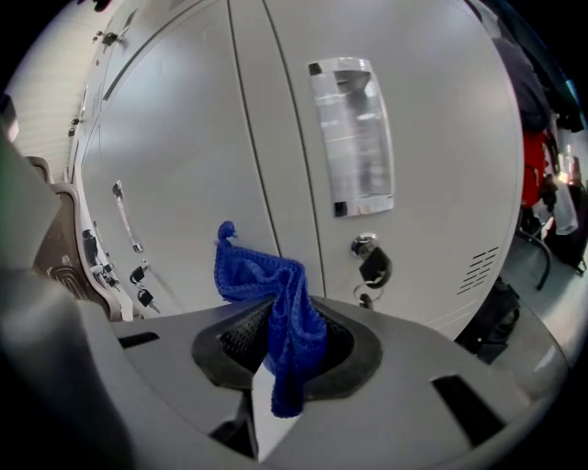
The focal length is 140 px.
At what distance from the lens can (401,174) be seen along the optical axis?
0.258ft

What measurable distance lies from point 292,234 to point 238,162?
64 mm

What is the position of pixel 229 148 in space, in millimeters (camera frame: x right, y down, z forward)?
(-45, -59, 83)

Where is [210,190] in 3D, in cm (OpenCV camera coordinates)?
(-6.4, -3.3, 9.6)

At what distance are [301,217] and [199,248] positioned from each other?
0.099 meters

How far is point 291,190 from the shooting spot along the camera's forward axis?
90 millimetres

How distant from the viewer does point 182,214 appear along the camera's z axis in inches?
4.16

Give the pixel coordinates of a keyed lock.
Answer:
[372,262]

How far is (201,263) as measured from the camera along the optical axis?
0.123m

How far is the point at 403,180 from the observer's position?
8.0cm

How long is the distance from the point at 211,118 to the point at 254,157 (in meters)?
0.047

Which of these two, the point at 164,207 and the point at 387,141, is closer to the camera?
the point at 387,141

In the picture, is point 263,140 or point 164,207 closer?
point 263,140

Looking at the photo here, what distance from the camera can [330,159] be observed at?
0.081m

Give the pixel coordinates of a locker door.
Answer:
[423,175]

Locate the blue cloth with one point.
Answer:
[277, 304]

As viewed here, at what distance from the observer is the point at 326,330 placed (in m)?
0.072

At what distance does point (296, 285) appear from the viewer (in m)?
0.099

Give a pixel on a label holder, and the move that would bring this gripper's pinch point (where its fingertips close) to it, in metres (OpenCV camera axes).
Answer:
[354, 139], offset (0.046, -0.113, -0.032)
